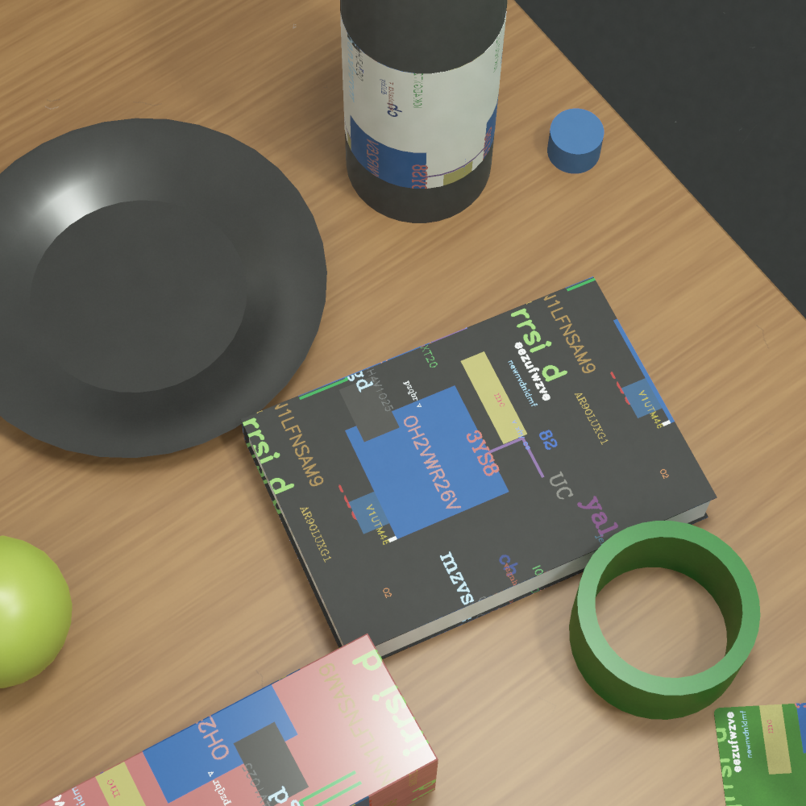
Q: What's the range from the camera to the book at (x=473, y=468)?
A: 39.4 inches.
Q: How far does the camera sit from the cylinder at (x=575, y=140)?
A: 43.2 inches.
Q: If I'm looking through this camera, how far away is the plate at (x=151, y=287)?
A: 42.3 inches.
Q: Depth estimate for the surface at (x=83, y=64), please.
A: 45.0 inches.
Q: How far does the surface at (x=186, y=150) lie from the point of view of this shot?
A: 43.3 inches.
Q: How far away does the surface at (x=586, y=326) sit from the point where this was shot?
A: 40.8 inches.
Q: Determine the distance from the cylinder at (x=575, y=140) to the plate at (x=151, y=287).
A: 10.4 inches.
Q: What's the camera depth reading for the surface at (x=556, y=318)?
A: 40.9 inches.
